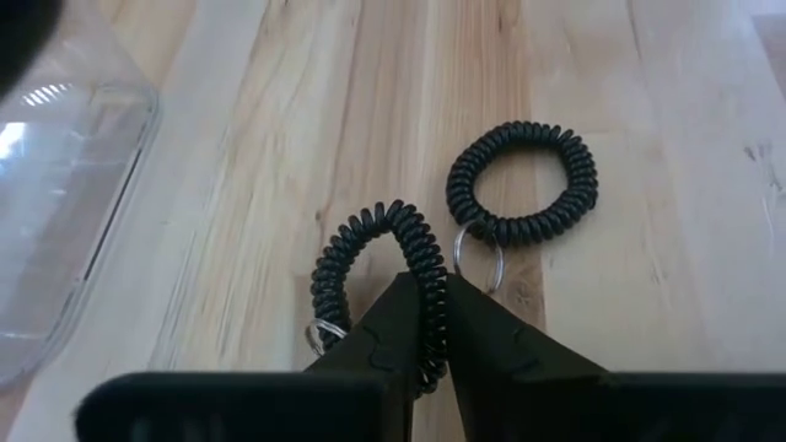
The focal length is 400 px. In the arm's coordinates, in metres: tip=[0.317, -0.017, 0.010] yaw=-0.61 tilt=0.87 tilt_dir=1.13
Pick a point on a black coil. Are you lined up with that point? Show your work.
Black coil: at (522, 231)
Going straight down, the gripper lands at: (440, 314)
Offset right in the picture ≈ 0.029 m
Offset up in the picture ≈ 0.024 m
Picture right, in the arm's axes = (cos(yaw), sin(yaw)) = (cos(-0.61), sin(-0.61)) = (0.820, -0.573)
Picture up, in the arm's axes = (-sin(yaw), cos(yaw)) = (0.573, 0.820)
Move = offset right × picture right + offset up × picture up = 0.029 × (0.820, -0.573) + 0.024 × (0.573, 0.820) = (0.038, 0.003) m
New position = tip + move = (0.317, -0.017) + (0.038, 0.003) = (0.355, -0.014) m
Length of the move = √(0.038² + 0.003²) = 0.038 m
Lined up (within 0.02 m)? 0.038 ≥ 0.02, so no
